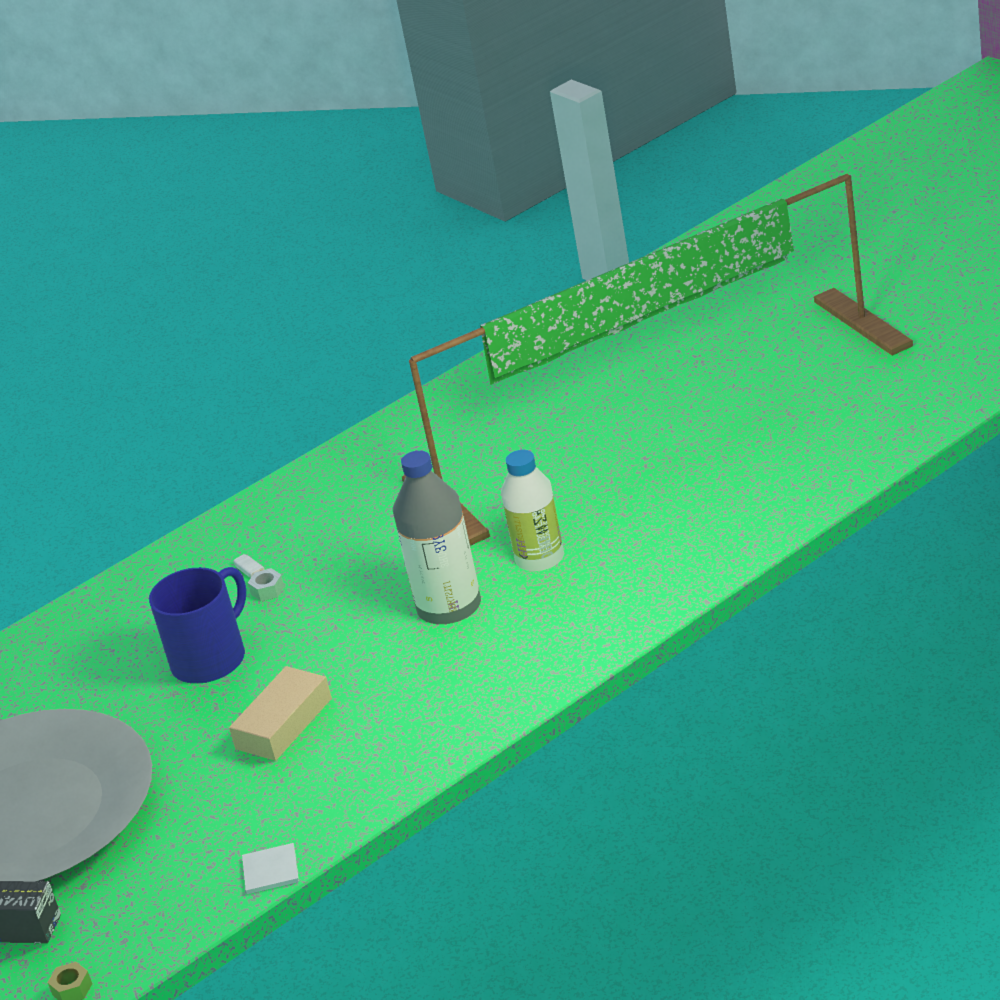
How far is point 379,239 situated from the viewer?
15.208ft

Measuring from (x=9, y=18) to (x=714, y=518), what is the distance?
3.00 meters

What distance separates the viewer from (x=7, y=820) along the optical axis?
2.45 metres

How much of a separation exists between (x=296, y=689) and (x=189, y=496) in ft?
5.18

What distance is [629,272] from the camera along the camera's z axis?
272.3 centimetres

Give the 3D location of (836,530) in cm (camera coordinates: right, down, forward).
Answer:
(35.5, 3.2, 262.5)

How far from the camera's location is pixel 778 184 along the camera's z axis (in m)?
3.24

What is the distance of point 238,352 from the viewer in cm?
438.4

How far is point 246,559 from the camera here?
2733 millimetres

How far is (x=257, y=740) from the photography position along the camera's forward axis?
8.047 feet

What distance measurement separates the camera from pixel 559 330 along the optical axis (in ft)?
8.90

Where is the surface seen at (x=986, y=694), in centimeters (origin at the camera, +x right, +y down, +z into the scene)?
(64.8, 25.9, 331.4)

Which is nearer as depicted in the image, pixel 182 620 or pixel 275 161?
pixel 182 620

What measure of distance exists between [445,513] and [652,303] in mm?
397

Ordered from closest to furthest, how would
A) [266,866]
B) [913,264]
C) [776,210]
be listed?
[266,866] → [776,210] → [913,264]

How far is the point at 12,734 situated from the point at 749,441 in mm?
864
